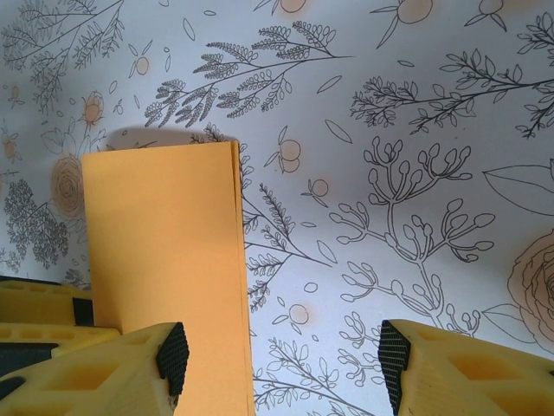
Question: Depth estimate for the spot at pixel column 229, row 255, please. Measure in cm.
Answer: 15.7cm.

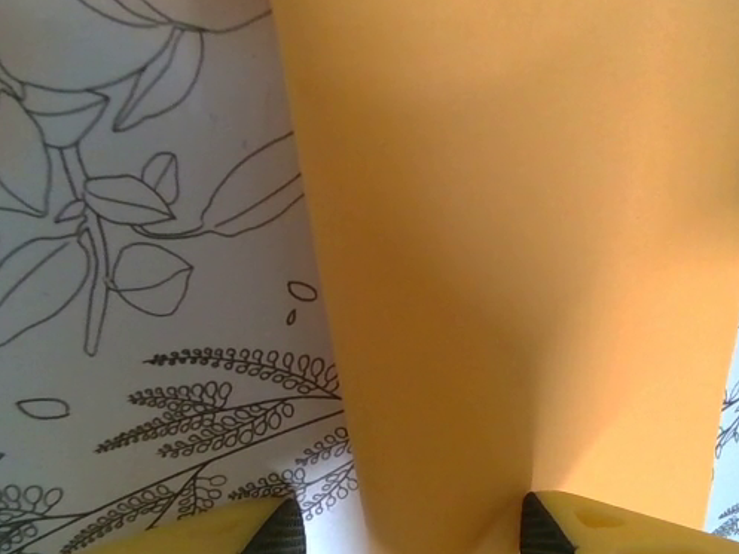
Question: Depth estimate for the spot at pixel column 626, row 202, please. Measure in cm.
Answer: 9.2cm.

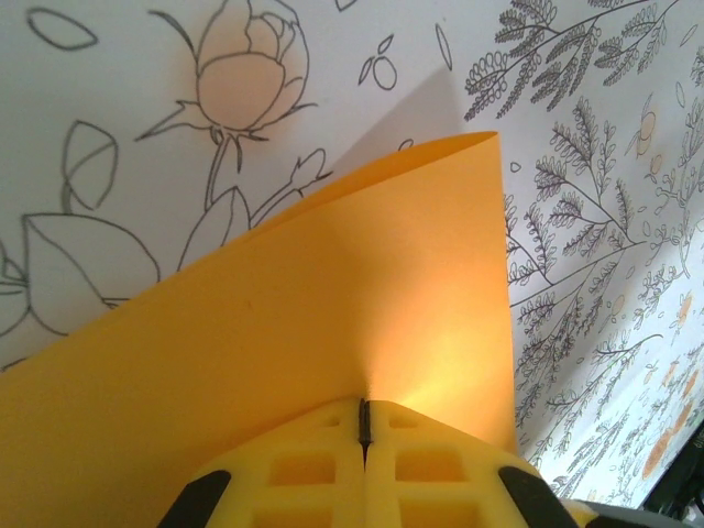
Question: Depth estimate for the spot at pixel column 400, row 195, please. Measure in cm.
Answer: 8.0cm.

